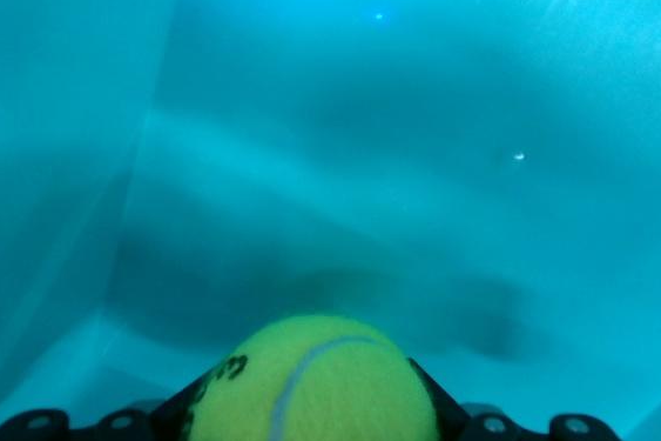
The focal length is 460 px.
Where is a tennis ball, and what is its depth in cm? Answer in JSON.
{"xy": [317, 402], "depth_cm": 9.4}
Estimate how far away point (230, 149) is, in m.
0.147
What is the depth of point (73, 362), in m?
0.167
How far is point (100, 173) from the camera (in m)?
0.129
